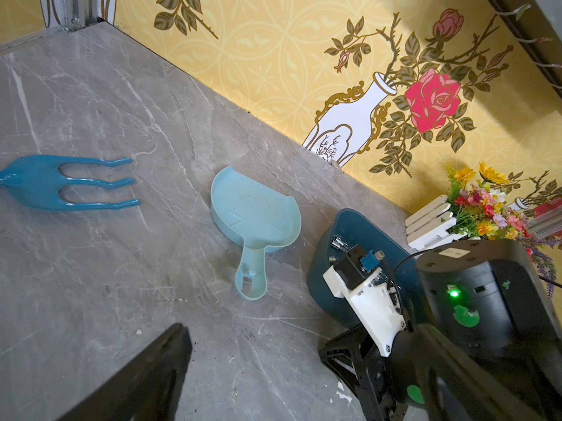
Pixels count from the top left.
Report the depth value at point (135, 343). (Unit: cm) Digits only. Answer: 22.5
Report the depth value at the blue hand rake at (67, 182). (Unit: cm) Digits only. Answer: 26.2
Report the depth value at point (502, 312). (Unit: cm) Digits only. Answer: 15.1
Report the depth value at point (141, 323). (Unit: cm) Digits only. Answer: 23.5
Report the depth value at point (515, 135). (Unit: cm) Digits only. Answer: 50.5
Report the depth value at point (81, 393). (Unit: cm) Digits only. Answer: 19.5
